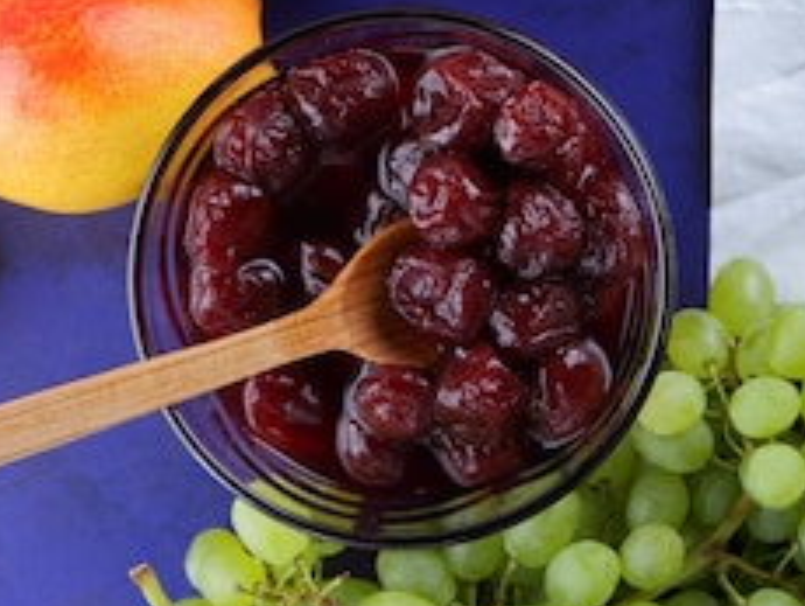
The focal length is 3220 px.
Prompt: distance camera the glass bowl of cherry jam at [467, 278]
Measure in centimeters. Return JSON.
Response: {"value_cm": 71.8}

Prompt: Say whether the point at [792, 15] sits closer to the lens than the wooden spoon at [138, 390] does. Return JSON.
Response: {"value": false}

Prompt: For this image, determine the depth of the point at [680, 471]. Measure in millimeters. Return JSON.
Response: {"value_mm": 808}

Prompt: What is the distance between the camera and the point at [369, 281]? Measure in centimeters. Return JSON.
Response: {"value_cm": 73.3}

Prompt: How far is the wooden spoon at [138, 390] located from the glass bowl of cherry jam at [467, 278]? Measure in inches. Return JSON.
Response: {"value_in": 3.1}

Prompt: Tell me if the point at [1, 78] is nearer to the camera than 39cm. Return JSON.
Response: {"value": false}

